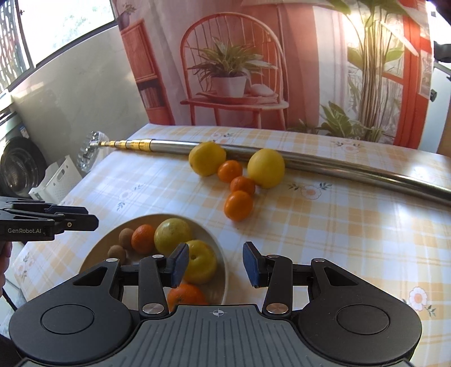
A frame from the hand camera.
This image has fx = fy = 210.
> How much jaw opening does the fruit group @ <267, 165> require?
Roughly 0.05m
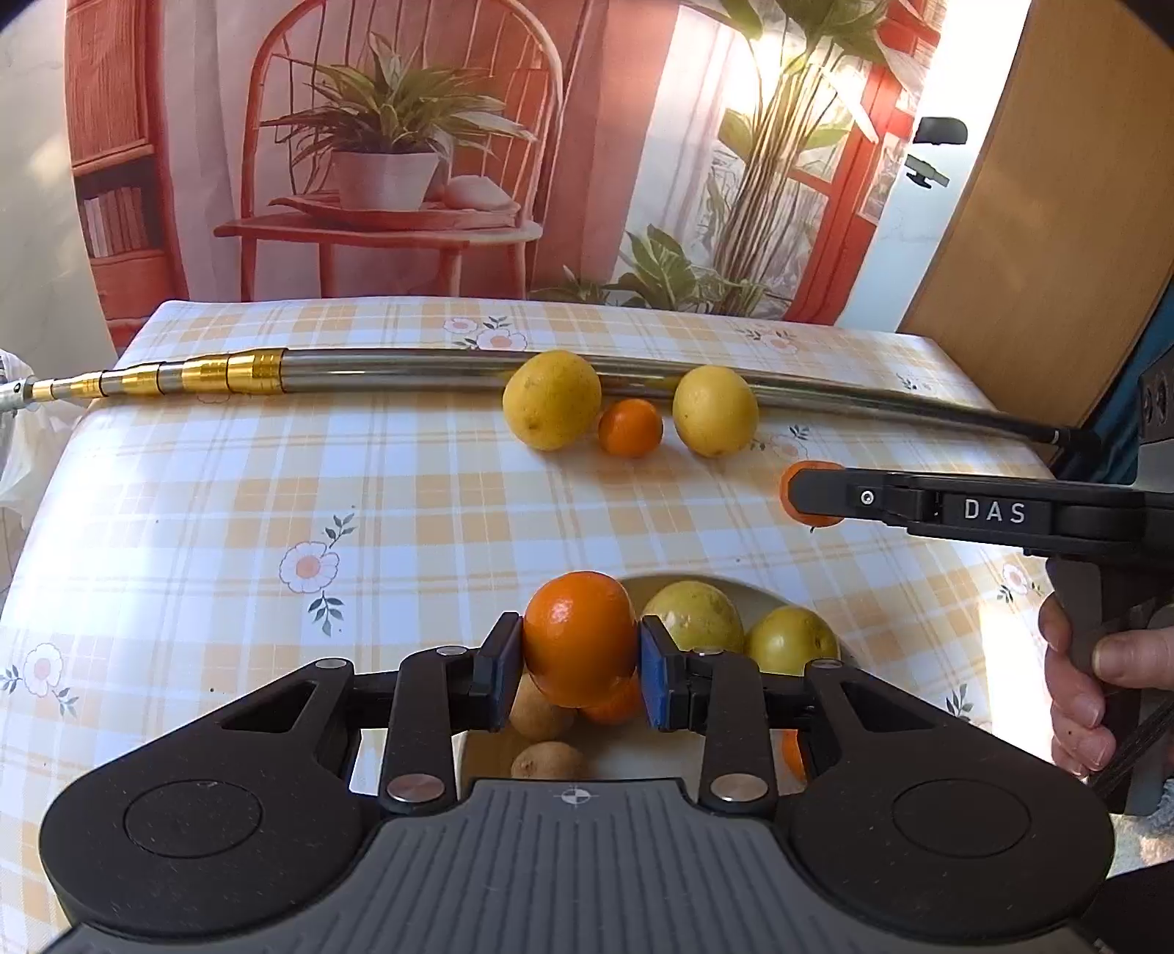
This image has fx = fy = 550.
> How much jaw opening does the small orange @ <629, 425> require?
Roughly 0.04m
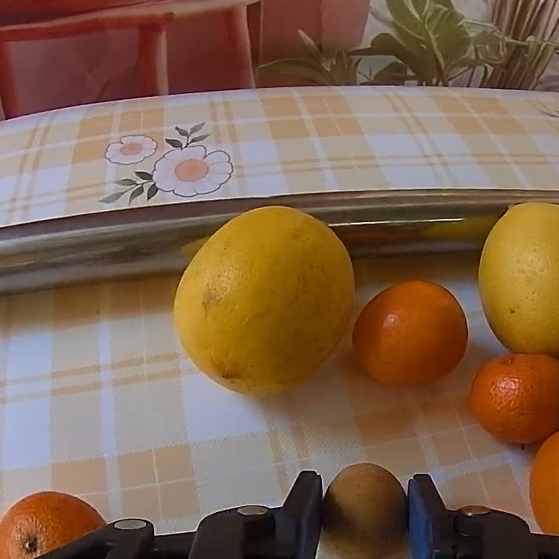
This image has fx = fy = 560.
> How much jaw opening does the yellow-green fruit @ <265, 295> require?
Roughly 0.06m
